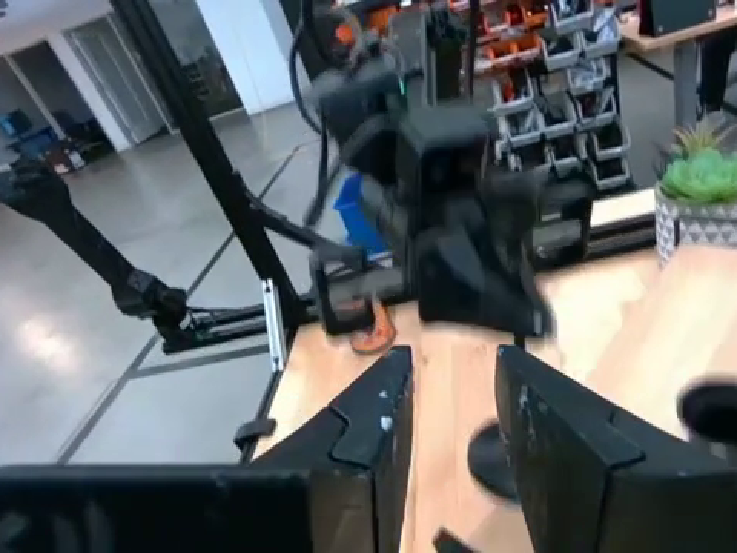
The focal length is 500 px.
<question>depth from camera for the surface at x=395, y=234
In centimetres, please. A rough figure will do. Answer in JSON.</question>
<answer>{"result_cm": 33}</answer>
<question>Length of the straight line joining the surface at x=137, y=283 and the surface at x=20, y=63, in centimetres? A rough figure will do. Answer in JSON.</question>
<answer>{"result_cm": 571}</answer>
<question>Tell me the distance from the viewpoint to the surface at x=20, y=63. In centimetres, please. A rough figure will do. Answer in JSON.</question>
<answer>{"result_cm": 520}</answer>
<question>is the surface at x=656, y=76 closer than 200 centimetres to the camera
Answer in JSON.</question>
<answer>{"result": false}</answer>
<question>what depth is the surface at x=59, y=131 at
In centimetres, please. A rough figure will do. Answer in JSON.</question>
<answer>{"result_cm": 551}</answer>
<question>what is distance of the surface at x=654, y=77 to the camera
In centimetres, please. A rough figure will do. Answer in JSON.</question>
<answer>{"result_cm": 363}</answer>
